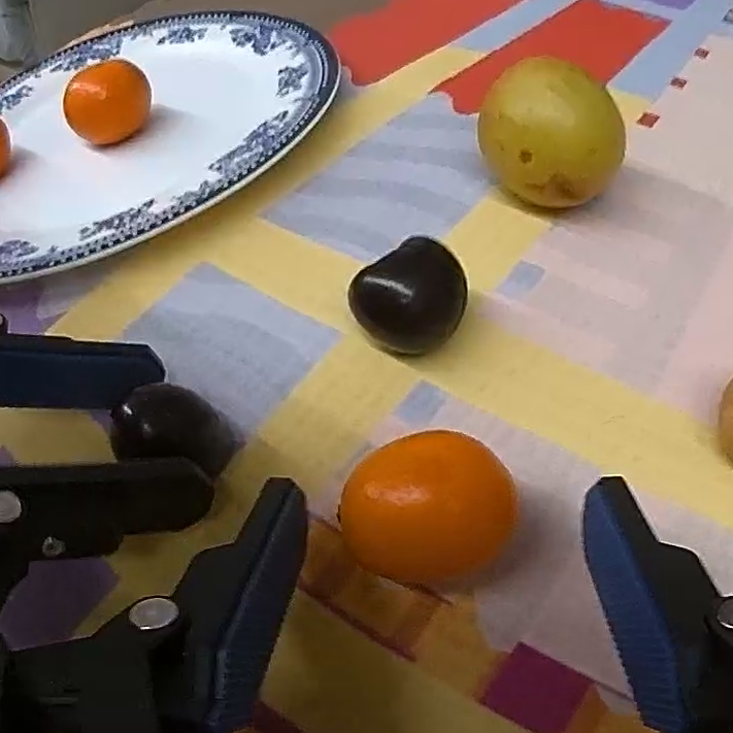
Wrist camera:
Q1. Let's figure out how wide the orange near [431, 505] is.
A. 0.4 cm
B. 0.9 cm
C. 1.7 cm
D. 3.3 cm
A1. D

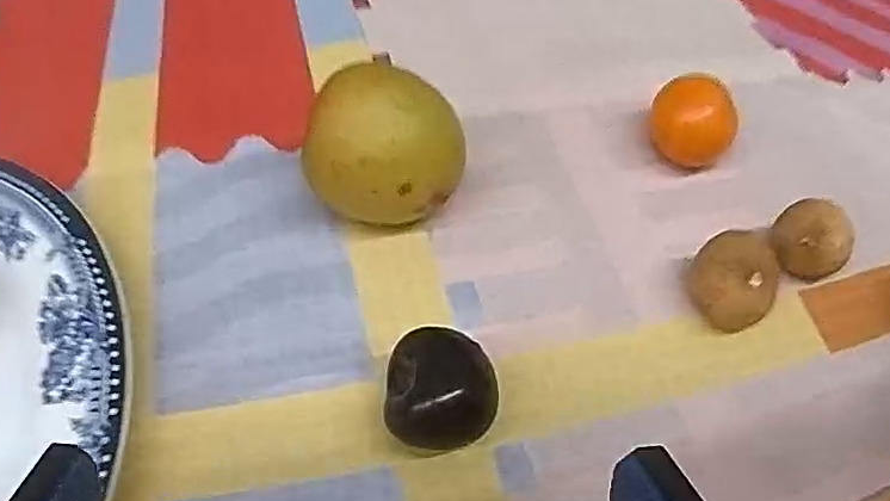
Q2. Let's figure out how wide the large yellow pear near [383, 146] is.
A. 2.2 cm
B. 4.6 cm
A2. B

